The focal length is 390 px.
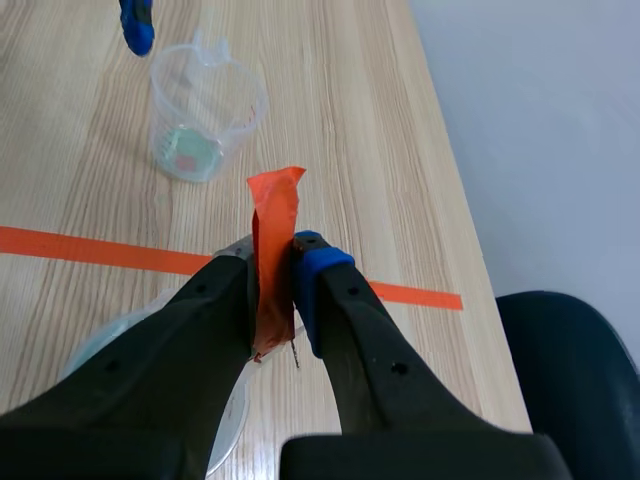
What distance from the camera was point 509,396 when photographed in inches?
17.31

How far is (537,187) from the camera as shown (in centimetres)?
91.8

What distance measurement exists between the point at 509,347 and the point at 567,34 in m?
0.593

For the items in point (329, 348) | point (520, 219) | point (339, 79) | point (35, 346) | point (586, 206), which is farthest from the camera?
point (520, 219)

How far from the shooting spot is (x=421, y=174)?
54.8 centimetres

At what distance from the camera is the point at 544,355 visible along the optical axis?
1.562 ft

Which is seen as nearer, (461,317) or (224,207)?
(224,207)

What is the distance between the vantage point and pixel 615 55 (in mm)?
696

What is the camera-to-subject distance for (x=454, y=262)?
0.497m

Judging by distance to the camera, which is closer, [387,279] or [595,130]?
[387,279]

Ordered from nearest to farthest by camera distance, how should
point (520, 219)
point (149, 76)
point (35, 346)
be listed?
point (35, 346) → point (149, 76) → point (520, 219)

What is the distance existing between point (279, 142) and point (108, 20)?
0.705 feet

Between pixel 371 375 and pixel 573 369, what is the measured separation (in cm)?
50.2

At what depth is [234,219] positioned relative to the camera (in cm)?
36.9

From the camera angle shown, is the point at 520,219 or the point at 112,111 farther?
the point at 520,219

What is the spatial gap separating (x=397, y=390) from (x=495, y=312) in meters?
0.483

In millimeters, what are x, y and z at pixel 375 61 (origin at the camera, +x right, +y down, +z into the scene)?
(80, -283, 626)

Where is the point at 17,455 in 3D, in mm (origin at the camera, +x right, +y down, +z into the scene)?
(-34, 24, 43)

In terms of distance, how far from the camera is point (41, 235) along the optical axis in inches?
11.16

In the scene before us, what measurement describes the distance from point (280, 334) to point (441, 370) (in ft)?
1.099

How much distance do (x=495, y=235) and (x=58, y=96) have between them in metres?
1.006

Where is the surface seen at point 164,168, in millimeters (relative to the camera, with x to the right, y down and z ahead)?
(-147, -63, 355)

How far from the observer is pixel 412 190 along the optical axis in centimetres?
52.2
